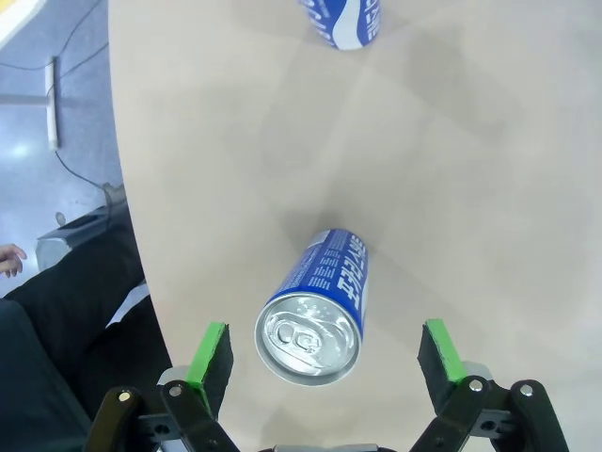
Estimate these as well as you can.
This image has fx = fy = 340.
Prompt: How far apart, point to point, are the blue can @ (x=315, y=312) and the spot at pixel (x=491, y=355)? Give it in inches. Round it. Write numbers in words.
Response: eight inches

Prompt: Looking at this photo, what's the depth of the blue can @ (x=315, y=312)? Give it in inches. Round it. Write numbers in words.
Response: six inches

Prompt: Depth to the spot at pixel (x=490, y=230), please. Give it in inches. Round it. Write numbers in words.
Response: ten inches

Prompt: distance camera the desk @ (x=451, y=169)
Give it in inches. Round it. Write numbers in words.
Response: nine inches

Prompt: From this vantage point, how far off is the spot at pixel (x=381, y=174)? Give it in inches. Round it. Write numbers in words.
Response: ten inches

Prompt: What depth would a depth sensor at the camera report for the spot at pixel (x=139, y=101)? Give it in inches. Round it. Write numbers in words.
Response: eleven inches

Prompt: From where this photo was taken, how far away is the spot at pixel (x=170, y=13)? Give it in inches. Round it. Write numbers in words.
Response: ten inches

